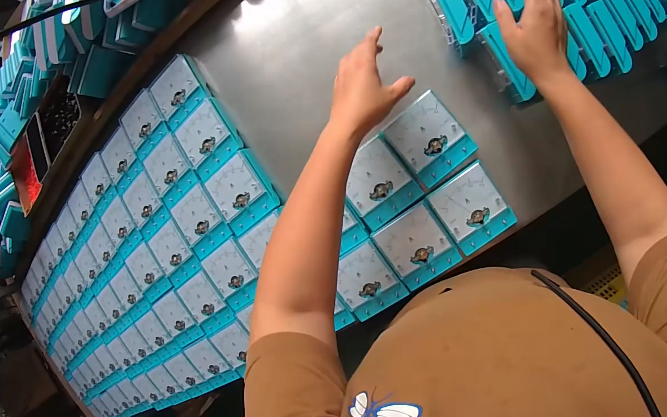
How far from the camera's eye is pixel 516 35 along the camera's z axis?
0.297 metres

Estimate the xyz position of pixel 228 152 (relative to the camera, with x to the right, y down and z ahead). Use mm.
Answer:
(-184, -94, 575)

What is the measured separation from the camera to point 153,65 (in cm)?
58.5

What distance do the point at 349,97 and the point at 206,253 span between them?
412 mm

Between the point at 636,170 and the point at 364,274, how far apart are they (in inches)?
16.31

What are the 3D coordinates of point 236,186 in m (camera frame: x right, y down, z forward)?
(-0.165, -0.035, 0.574)

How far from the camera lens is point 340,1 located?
1.704 feet

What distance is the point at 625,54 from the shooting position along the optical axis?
1.076 feet

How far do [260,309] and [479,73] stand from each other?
1.552 feet

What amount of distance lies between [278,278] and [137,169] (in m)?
0.487

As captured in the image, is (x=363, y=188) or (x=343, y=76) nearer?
(x=343, y=76)

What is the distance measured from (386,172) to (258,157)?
222mm

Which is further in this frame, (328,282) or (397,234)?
(397,234)

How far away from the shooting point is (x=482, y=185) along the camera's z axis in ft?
1.579

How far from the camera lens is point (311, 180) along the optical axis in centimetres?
35.4

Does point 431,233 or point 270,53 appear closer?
point 431,233

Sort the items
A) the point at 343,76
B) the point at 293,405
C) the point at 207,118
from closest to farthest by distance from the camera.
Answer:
the point at 293,405
the point at 343,76
the point at 207,118

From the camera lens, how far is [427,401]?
20.7 cm

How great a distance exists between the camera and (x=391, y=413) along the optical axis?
8.23 inches

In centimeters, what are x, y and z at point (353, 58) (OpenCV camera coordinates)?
(1.9, -17.6, 38.3)

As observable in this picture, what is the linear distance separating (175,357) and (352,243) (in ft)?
1.705

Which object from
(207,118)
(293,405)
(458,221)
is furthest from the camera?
(207,118)

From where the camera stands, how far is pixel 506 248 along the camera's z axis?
0.548 m
